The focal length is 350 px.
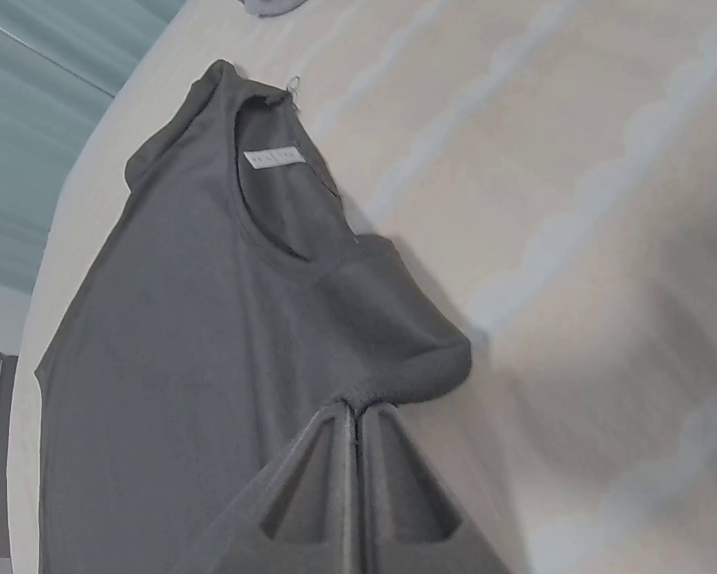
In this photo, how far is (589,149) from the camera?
4.39 inches

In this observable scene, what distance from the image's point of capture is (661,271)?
92 millimetres

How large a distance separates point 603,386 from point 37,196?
2335 mm

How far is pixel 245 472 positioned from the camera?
0.163 meters

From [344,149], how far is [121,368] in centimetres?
26.0

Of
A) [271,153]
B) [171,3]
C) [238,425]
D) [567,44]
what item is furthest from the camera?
[171,3]

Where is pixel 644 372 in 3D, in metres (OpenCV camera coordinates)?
(0.085, 0.028, 0.090)

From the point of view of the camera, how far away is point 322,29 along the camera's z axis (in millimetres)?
241

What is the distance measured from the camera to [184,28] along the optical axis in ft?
2.082

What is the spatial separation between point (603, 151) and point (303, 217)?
0.139 meters

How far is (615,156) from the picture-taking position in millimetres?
105

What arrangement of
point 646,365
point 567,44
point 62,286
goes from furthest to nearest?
1. point 62,286
2. point 567,44
3. point 646,365

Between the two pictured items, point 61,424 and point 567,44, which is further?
point 61,424

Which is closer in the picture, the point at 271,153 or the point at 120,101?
the point at 271,153

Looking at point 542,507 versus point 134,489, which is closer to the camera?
point 542,507

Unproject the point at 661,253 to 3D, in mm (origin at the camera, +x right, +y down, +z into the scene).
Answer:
(95, -7, 92)

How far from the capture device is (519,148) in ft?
0.422

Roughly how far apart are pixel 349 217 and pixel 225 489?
15.4 cm

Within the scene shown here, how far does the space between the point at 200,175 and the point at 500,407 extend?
11.15 inches

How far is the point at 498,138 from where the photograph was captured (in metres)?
0.135

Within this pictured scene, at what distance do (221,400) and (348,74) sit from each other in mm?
212

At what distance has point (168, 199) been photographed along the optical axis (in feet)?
1.012

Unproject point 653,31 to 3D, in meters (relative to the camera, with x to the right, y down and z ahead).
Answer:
(0.126, -0.099, 0.097)
